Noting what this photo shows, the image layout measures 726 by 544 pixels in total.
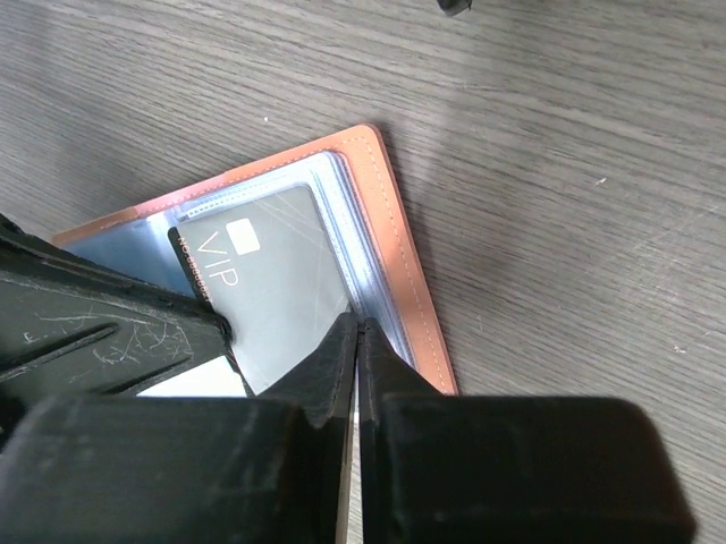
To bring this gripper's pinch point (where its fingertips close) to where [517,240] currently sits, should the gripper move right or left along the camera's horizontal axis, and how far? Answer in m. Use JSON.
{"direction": "right", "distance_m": 0.048}

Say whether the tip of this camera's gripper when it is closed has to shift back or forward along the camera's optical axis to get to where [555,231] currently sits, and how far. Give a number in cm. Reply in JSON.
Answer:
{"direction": "back", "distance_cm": 2.3}

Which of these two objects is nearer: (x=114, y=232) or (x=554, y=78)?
(x=554, y=78)

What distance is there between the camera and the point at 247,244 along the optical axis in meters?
0.151

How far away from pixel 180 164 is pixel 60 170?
0.071 metres

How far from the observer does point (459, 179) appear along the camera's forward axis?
0.132 m

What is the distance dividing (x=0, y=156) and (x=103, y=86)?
0.082 meters

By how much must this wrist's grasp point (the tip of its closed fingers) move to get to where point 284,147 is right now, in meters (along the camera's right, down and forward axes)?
(-0.025, -0.060, 0.001)

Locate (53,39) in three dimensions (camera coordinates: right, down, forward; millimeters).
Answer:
(-123, -92, 174)

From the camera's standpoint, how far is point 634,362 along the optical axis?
0.425 feet

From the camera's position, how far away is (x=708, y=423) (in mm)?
127

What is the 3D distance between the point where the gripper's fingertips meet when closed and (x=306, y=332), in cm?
2.0

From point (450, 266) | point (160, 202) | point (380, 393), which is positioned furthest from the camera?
point (160, 202)

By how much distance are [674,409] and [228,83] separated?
0.573ft

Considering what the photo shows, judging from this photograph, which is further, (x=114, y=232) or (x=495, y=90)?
(x=114, y=232)

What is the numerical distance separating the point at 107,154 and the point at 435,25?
14.2 centimetres

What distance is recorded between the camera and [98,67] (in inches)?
6.69

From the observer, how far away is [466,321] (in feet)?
0.478

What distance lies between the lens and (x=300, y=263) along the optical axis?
5.82 inches

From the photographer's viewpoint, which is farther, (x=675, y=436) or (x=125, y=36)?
(x=125, y=36)

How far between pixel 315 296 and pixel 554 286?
0.075 meters

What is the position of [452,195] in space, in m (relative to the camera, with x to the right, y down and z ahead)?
(0.026, -0.023, 0.134)

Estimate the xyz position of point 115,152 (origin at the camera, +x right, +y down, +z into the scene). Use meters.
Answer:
(-0.102, -0.049, 0.181)

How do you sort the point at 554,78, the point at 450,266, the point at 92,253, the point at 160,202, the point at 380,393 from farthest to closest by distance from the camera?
the point at 92,253, the point at 160,202, the point at 450,266, the point at 554,78, the point at 380,393

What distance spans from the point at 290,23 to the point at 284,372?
0.119 m

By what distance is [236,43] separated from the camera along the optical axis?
14.5 centimetres

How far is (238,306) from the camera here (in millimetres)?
162
